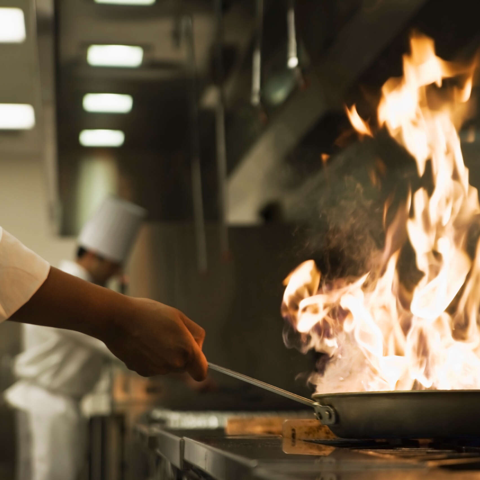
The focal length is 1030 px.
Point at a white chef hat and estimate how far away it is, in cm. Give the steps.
Location: (112, 229)
Endpoints: (94, 251), (133, 204)
Apparent size = √((133 − 94)² + (251 − 204)²) = 61 px
Physical size ≈ 19.8 cm
Depth = focal length × physical size ÷ apparent size = 1030 × 19.8 ÷ 61 = 334.3 cm
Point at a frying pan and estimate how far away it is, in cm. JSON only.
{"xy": [419, 412], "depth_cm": 123.5}
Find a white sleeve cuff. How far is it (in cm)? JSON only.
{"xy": [0, 291], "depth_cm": 123.5}
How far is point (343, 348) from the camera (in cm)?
153.7
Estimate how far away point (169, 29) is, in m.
2.33
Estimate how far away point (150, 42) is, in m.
2.39
